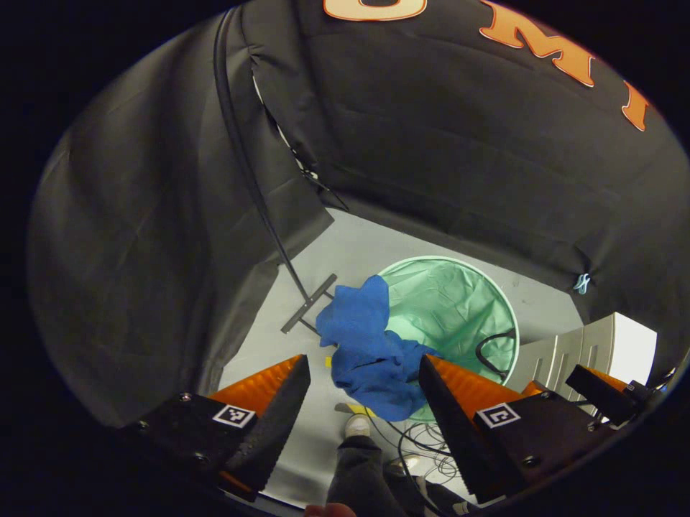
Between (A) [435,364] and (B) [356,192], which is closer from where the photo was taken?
(A) [435,364]

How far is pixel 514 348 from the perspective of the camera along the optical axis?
1.157 feet

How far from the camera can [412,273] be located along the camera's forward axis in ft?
1.675

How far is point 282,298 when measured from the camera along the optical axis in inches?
33.41

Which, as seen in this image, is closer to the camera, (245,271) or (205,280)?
(205,280)

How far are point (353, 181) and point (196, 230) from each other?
67.4cm

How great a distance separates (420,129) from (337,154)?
36.1 cm

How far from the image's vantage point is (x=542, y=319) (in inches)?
32.48

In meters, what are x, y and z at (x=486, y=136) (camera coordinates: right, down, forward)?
(0.441, -0.454, 0.532)

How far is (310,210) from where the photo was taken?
1002 millimetres

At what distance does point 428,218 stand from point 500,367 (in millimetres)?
792

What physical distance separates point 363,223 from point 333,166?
1.160ft

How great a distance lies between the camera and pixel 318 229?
105.5cm

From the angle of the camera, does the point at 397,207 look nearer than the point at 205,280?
No

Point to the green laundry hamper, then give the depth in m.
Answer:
(454, 301), 0.587 m

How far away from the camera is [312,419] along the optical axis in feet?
1.898

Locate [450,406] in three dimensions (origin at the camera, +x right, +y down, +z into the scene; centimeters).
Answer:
(4.8, 8.0, 7.9)

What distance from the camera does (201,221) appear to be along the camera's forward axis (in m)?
0.609
